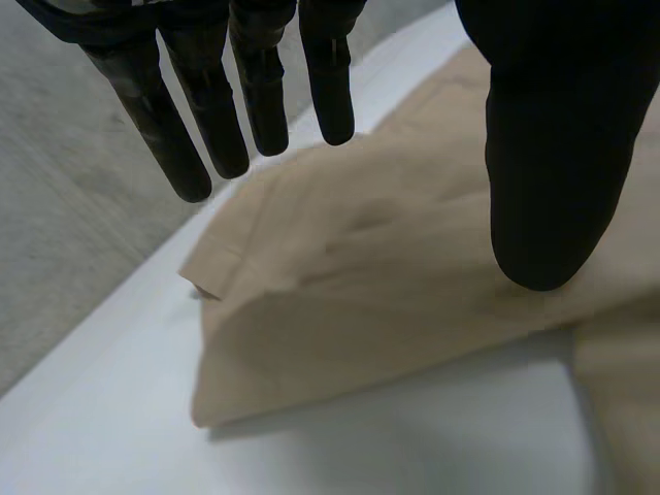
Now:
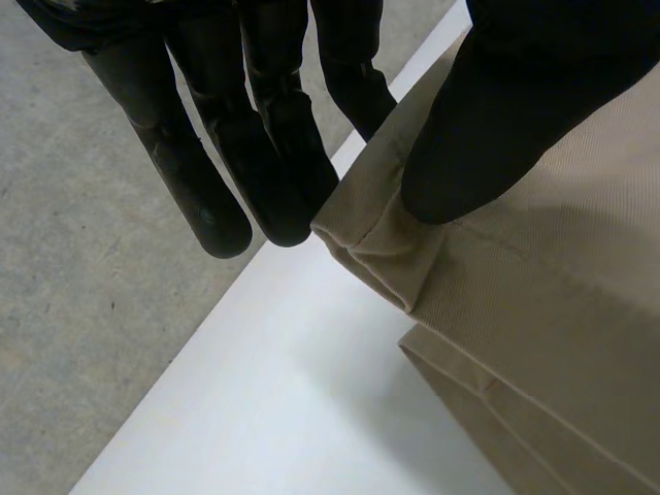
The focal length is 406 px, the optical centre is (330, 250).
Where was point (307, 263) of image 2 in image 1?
[167, 303]
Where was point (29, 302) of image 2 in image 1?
out of view
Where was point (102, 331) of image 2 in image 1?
out of view
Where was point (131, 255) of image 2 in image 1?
out of view
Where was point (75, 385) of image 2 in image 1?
out of view
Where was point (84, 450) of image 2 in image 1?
out of view
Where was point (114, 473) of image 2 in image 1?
out of view
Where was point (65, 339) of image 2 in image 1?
out of view
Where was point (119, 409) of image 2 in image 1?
out of view
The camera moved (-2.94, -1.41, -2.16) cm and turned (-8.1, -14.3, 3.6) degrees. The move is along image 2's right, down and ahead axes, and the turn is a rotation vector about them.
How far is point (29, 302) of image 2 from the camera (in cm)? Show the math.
Same point in image 1: out of view, so can't triangulate
Estimated depth ≈ 44.5 cm
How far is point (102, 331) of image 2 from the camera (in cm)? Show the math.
Same point in image 1: out of view, so can't triangulate
Estimated depth ≈ 48.0 cm
